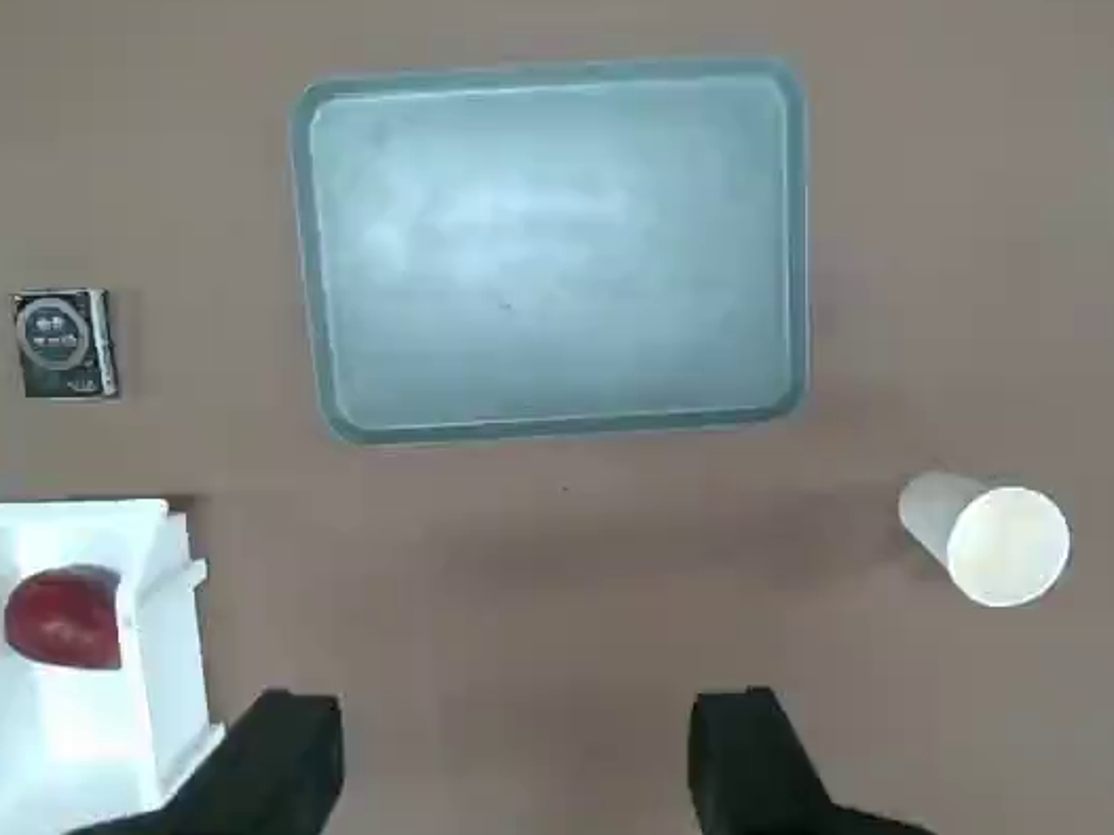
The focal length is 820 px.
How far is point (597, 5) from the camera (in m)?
0.54
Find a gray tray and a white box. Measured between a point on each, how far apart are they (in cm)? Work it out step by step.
Gray tray: pixel (554, 248), depth ~ 57.2 cm
White box: pixel (28, 751), depth ~ 61.8 cm
Difference across the image ~ 54.8 cm
Depth difference = 61.8 - 57.2 = 4.6 cm
Total distance = sqrt(difference across the image**2 + depth difference**2) = sqrt(54.8**2 + 4.6**2) = 55.0 cm
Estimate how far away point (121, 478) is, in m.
0.60
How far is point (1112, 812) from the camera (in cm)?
66.6
